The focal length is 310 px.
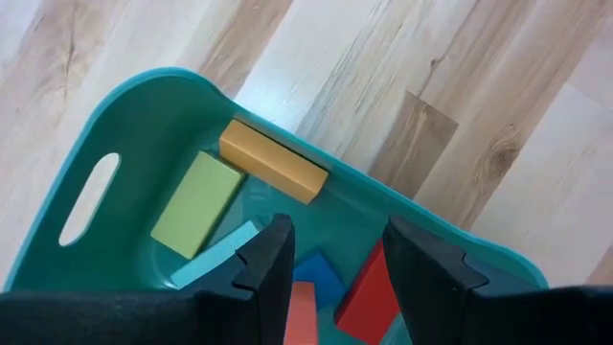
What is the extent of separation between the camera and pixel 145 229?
0.193m

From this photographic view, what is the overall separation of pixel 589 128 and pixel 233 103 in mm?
226

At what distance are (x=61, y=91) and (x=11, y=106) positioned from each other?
0.111 ft

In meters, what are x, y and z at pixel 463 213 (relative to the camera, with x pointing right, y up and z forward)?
(0.102, -0.025, 0.204)

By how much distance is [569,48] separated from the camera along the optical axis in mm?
197

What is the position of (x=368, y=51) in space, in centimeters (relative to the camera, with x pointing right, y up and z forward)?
(3.7, 7.9, 19.6)

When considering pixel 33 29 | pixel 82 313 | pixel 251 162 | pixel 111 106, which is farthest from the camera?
pixel 33 29

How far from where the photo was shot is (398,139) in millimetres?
201

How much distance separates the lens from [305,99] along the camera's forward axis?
0.198m

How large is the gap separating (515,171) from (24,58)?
0.326 m

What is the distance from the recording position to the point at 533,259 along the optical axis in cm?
20.7

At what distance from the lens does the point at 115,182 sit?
15.0 centimetres

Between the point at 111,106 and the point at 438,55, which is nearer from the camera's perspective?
the point at 111,106

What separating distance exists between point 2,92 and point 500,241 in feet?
1.113

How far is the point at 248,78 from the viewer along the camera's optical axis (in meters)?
0.197

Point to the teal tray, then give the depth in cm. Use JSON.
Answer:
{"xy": [125, 125], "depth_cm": 13.2}

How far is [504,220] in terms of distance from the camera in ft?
0.673

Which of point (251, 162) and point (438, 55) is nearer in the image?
point (251, 162)
